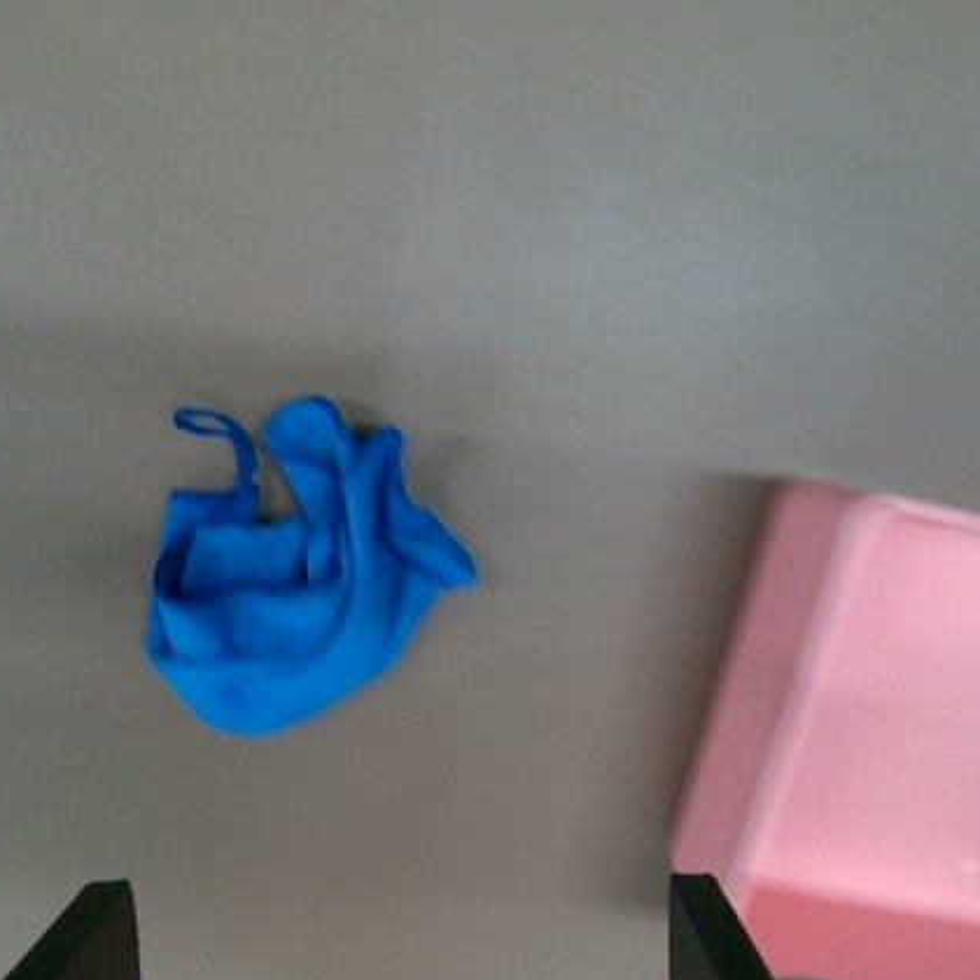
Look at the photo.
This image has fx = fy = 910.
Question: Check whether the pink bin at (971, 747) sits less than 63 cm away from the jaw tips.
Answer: Yes.

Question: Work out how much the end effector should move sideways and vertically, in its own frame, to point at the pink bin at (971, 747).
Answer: Right by 27.7 cm and down by 7.0 cm.

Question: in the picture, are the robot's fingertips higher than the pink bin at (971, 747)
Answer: No.

